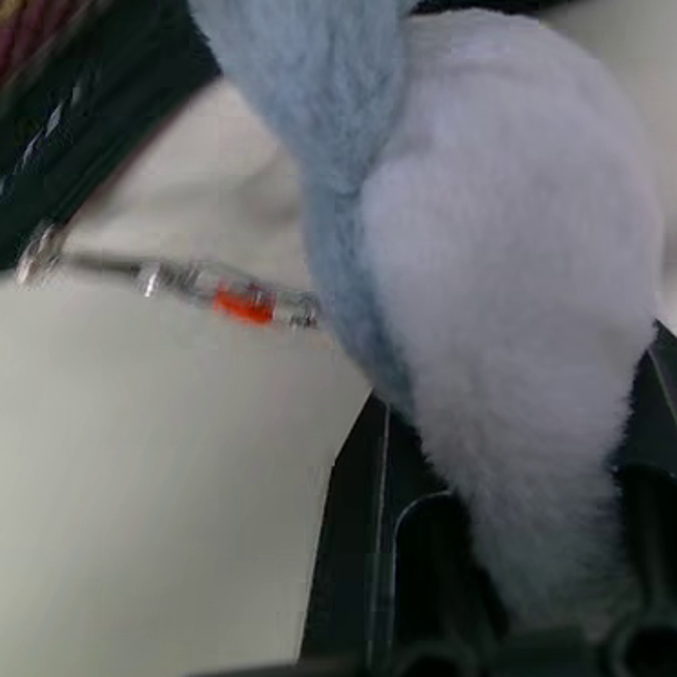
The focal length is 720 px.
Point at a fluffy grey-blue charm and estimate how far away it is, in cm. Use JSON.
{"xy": [488, 282], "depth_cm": 6.0}
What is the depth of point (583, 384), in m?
0.06
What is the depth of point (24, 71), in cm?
15.3
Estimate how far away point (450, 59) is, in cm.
6.6
